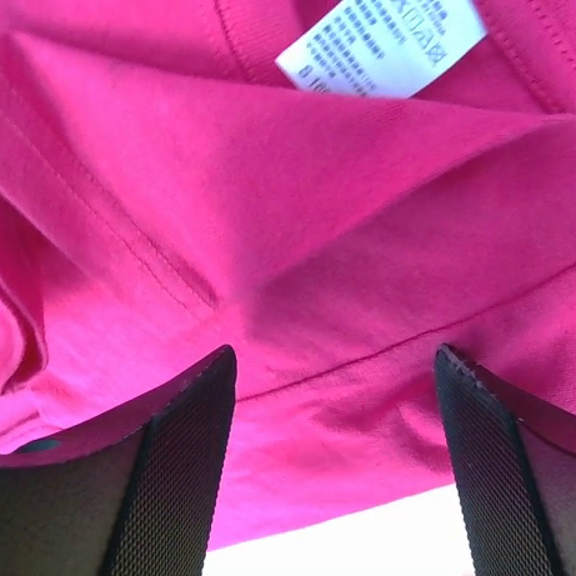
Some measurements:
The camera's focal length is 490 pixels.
How much left-right adjustment before the fingers are lined up with the white tag near (x=382, y=43)? Answer: Roughly 11 millimeters right.
Along the gripper's forward direction, how far do the fingertips have left to the white tag near (x=382, y=43)? Answer: 35 millimeters more.
